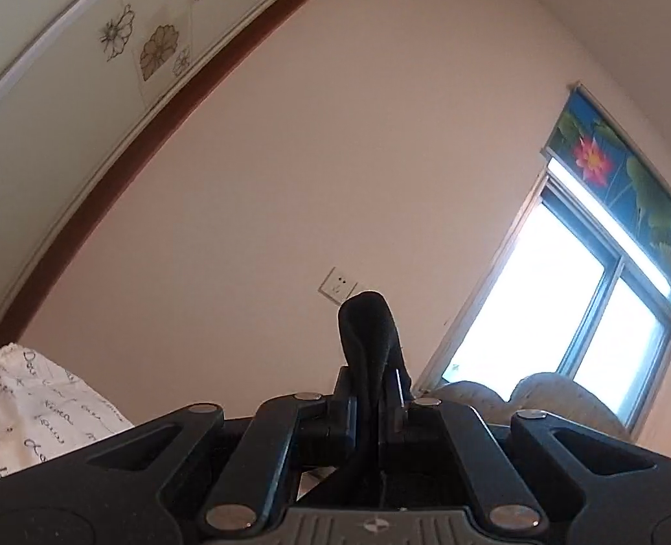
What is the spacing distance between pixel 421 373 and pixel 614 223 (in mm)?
1152

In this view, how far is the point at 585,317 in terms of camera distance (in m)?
1.878

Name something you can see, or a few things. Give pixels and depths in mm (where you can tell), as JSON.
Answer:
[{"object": "black pants", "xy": [368, 341]}, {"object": "blind", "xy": [633, 199], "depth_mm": 1958}, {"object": "window", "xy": [562, 322]}]

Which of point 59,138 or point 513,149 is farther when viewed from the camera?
point 513,149

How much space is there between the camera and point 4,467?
27.4cm

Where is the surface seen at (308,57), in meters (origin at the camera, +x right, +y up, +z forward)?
(-0.107, 0.777, 1.629)

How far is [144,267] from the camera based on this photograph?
1.414 meters

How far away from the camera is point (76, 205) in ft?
4.250

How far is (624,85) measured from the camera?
198.0 cm

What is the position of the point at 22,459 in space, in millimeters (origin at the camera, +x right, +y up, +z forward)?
(-251, -147, 303)

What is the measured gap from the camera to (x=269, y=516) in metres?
0.062

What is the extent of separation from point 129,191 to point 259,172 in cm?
43.2

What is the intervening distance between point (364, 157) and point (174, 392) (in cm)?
99.5

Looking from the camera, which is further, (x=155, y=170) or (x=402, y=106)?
(x=402, y=106)

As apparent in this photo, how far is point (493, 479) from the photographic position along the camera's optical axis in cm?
6.9

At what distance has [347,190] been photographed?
1609 mm

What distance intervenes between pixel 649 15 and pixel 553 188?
0.955 meters

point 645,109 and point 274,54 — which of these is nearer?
point 274,54
